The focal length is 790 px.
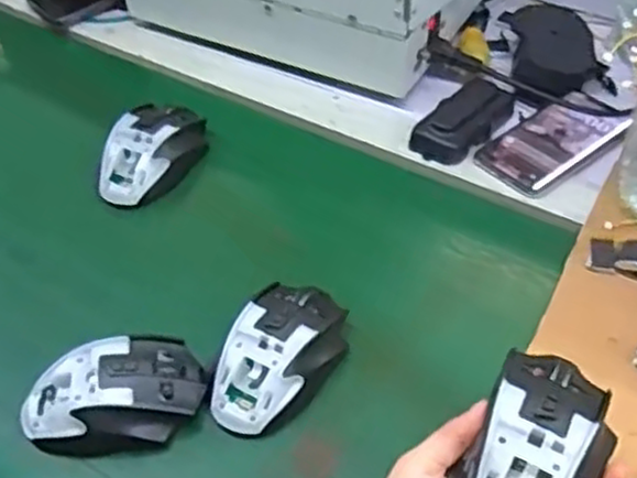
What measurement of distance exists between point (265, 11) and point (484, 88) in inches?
8.39

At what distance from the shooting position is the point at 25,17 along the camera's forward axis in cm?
87.7

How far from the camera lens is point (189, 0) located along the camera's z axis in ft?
2.570

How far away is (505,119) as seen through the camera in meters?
0.717

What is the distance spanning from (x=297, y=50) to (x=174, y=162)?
0.558 ft

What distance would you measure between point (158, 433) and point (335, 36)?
1.290ft

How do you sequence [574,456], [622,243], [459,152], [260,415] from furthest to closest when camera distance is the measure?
1. [459,152]
2. [622,243]
3. [260,415]
4. [574,456]

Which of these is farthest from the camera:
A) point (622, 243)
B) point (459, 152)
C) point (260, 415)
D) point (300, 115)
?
point (300, 115)

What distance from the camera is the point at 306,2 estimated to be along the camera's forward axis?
0.711 meters

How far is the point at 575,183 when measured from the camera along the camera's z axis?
64.6 centimetres

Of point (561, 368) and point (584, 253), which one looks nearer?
point (561, 368)

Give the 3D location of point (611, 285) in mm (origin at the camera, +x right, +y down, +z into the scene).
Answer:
(210, 34, 572)

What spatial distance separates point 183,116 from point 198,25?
0.470 feet

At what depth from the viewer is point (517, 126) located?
2.286 ft

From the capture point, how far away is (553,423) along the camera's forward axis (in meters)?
0.403

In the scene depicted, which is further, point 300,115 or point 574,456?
point 300,115

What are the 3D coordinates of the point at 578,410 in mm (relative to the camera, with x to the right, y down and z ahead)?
(135, 89, 415)

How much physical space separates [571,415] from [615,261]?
0.672 ft

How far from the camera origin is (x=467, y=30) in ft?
2.542

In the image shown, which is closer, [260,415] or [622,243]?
[260,415]

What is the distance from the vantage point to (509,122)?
71.3cm

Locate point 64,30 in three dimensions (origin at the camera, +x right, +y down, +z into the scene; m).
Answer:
(-0.277, -0.227, 0.851)

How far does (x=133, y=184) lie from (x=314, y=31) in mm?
221
